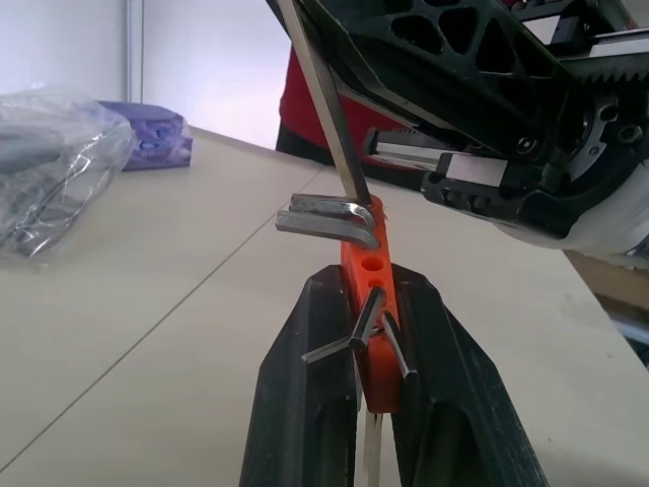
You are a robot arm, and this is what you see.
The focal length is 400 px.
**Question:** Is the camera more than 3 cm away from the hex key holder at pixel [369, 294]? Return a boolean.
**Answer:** True

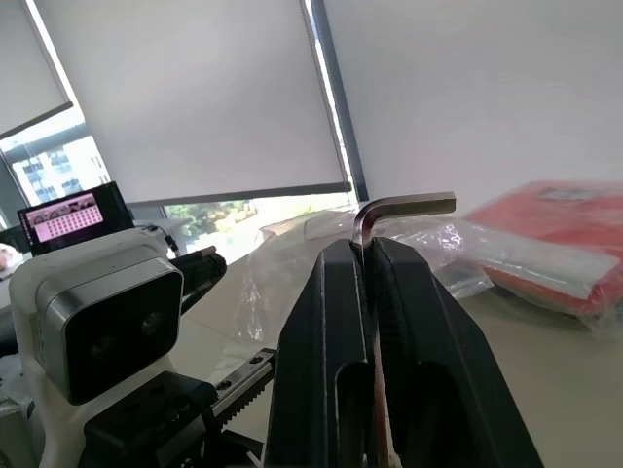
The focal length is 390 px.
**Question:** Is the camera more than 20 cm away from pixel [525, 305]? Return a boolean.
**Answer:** True

